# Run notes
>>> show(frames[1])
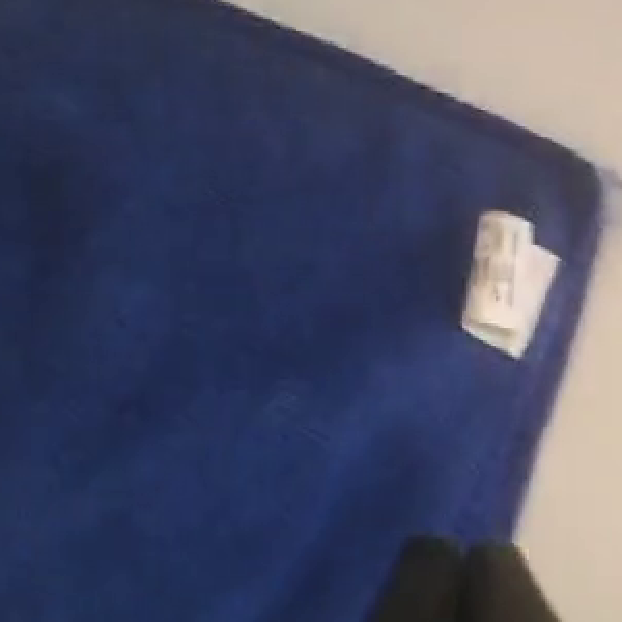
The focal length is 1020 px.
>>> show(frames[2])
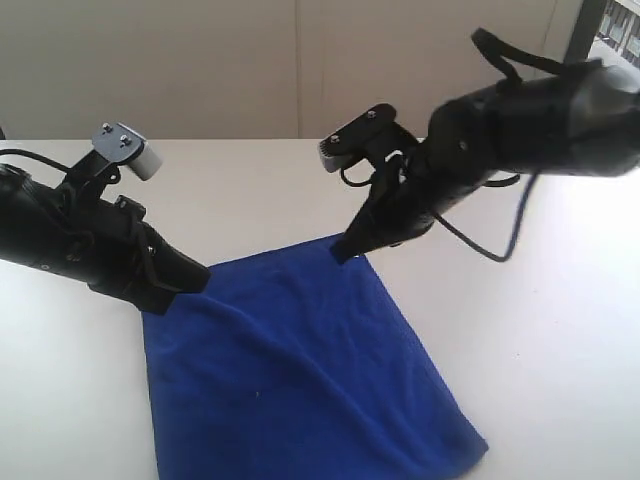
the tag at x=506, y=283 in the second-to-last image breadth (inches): 0.7
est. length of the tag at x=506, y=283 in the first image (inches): 1.2
